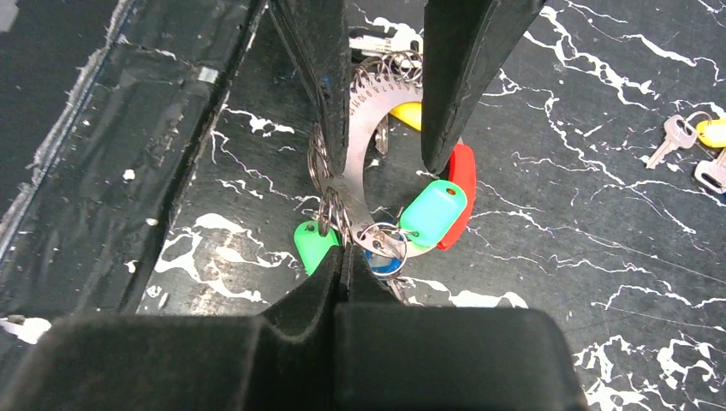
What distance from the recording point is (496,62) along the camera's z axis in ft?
0.412

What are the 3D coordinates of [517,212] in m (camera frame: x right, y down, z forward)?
(0.099, 0.002, 0.238)

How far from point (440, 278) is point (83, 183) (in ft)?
0.686

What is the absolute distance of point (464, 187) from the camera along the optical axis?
20.1 centimetres

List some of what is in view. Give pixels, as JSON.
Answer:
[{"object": "keyring", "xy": [371, 103]}]

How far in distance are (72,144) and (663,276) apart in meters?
0.375

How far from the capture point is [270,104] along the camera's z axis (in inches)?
8.88

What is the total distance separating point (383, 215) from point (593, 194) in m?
0.147

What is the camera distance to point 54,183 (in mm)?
200

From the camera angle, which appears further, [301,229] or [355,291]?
[301,229]

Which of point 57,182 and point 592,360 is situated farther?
point 592,360

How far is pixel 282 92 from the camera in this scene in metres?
0.228

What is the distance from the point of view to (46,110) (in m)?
0.203

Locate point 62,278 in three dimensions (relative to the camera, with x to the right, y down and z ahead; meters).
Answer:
(-0.158, 0.036, 0.193)

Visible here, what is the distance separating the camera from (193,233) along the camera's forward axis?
0.672ft

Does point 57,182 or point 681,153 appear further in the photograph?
point 681,153

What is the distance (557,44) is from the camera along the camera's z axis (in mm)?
268

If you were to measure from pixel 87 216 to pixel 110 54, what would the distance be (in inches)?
3.79
